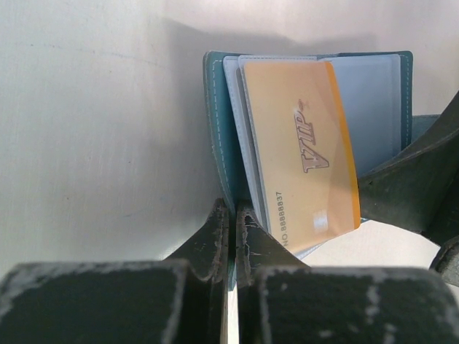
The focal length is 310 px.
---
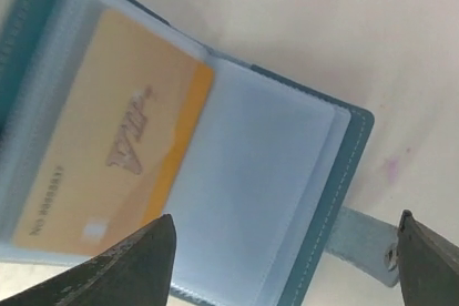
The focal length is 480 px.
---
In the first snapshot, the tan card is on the right.
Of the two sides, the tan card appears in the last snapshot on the left.
